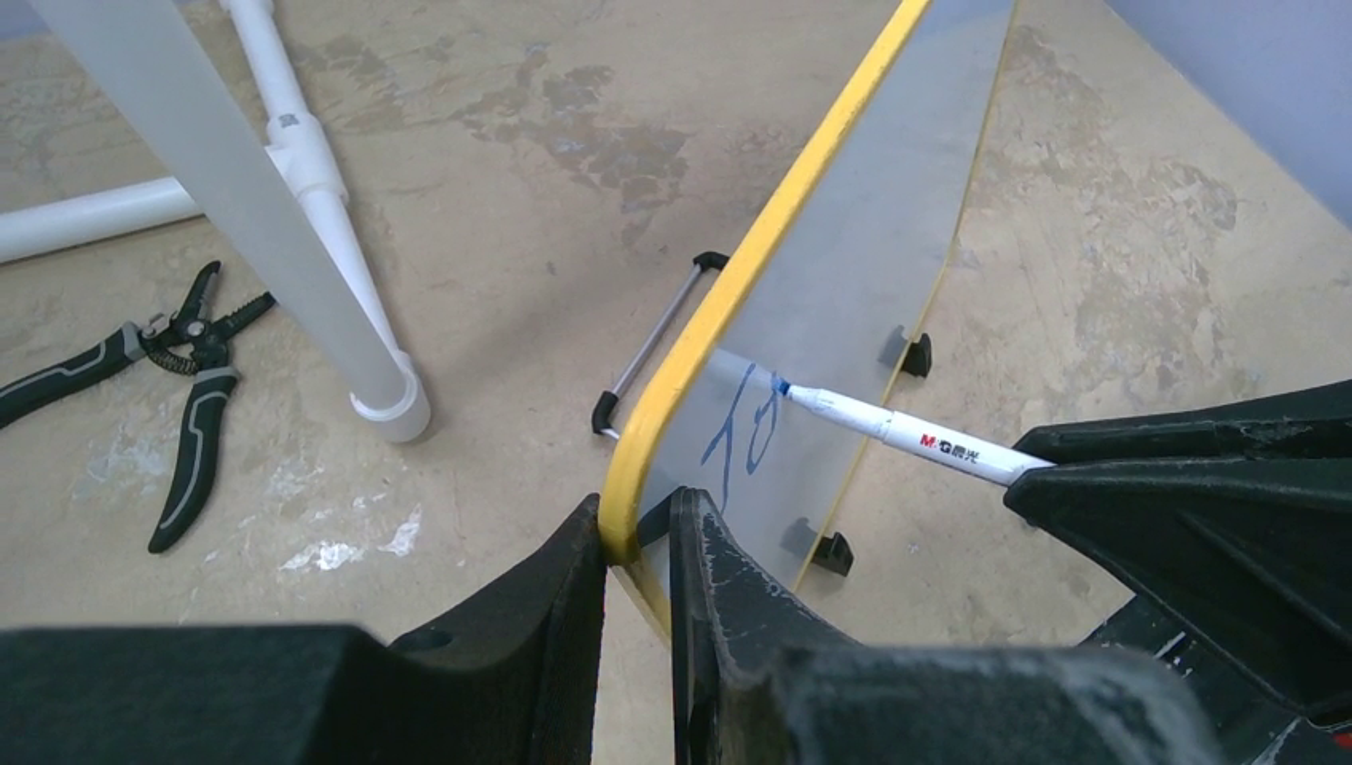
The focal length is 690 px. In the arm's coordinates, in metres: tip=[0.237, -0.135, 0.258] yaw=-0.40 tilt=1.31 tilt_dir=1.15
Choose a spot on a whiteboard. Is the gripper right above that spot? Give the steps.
Whiteboard: pixel (809, 311)
Spot straight below the gripper: (649, 500)
Gap right in the image ≈ 0.044 m
Gap up in the image ≈ 0.060 m
Image right, in the arm's axes = (cos(yaw), sin(yaw)) = (cos(-0.40), sin(-0.40)) = (0.921, -0.389)
Image up, in the arm's axes = (-sin(yaw), cos(yaw)) = (0.389, 0.921)
Move = gap right × image right + gap up × image up = 0.044 × (0.921, -0.389) + 0.060 × (0.389, 0.921) = (0.064, 0.038) m
New position = tip + move = (0.237, -0.135) + (0.064, 0.038) = (0.301, -0.097) m
Distance to move = √(0.064² + 0.038²) = 0.074 m
Lined up (within 0.02 m)? 0.074 ≥ 0.02, so no
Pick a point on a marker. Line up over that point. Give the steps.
Marker: pixel (903, 431)
Spot straight below the gripper: (649, 500)
Gap right in the image ≈ 0.069 m
Gap up in the image ≈ 0.028 m
Image right, in the arm's axes = (cos(yaw), sin(yaw)) = (cos(-0.40), sin(-0.40)) = (0.921, -0.389)
Image up, in the arm's axes = (-sin(yaw), cos(yaw)) = (0.389, 0.921)
Move = gap right × image right + gap up × image up = 0.069 × (0.921, -0.389) + 0.028 × (0.389, 0.921) = (0.074, -0.001) m
New position = tip + move = (0.237, -0.135) + (0.074, -0.001) = (0.311, -0.136) m
Distance to move = √(0.074² + (-0.001)²) = 0.074 m
Lined up already (within 0.02 m)? 0.074 ≥ 0.02, so no
